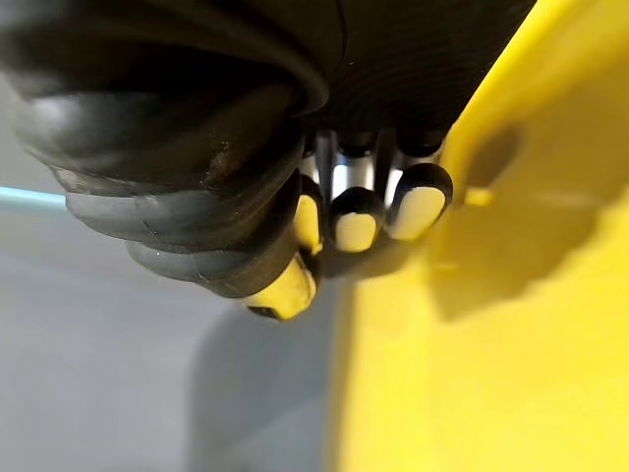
- Looking at this photo, what's the depth of the spot at pixel (x=477, y=299)?
- ~143 millimeters
- Where along the depth axis is the spot at pixel (x=256, y=211), counting from the camera?
- ~72 millimeters
- how far away is the spot at pixel (x=115, y=110) from the camera in this shot
- ~45 millimeters
